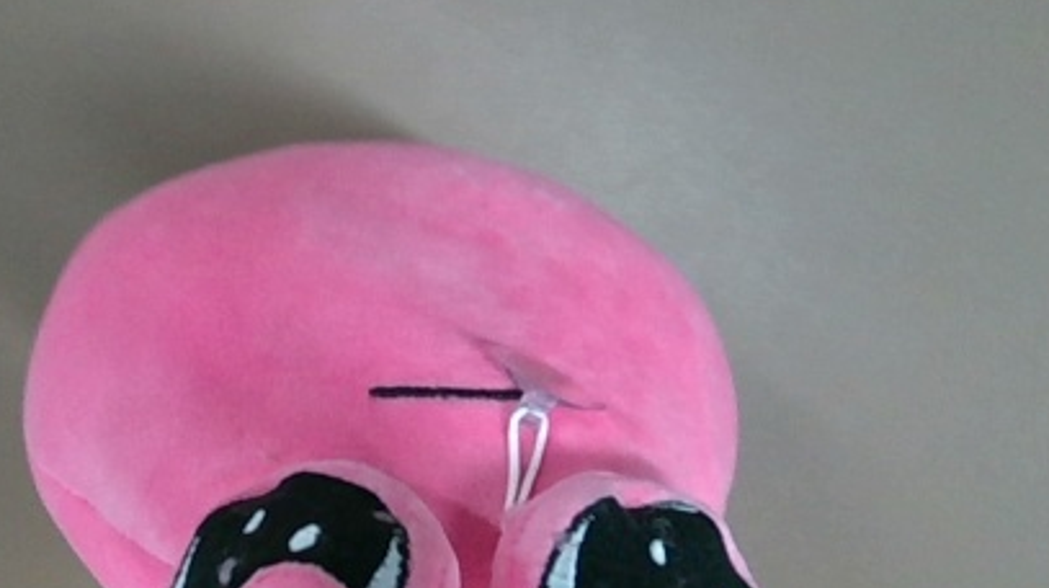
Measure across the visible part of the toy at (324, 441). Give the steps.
Physical span ~ 16.9 cm
Edges: (26, 395), (723, 504)
Apparent span = sqrt((723 - 26)**2 + (504 - 395)**2) = 705 px
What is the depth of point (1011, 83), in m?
0.420
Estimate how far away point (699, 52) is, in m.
0.422
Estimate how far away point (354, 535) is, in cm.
16.9
